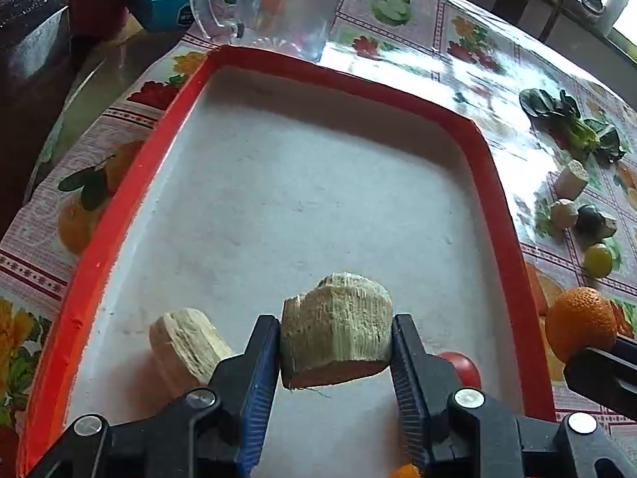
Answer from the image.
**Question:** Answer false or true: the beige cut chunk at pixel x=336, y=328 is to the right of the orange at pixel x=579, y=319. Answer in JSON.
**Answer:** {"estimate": "false"}

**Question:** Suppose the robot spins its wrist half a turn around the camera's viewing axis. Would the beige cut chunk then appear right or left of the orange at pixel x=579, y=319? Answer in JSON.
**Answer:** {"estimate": "right"}

